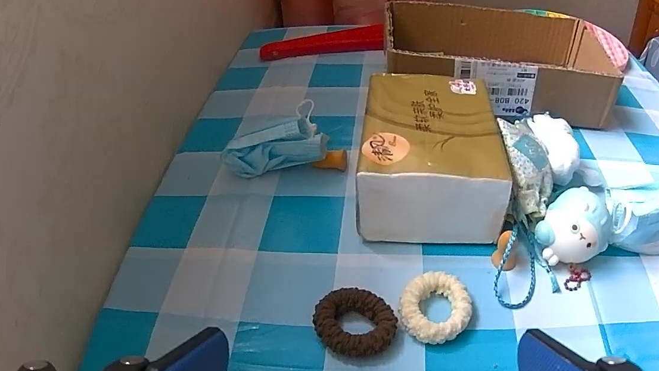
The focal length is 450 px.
Mirror the photo across its vertical centre line. From the cream scrunchie @ (435,306), which way is the crumpled blue mask now, right or left?
right
If the crumpled blue mask is struck on the side facing toward the cream scrunchie @ (435,306), which way does it get knocked from the camera's view, left or right?
left
Suppose I mirror this picture across its vertical axis. Would the gold tissue pack then appear on the left or right?
left
Turn the image upside down: which of the gold tissue pack or the brown scrunchie @ (354,331) would now appear lower?
the gold tissue pack
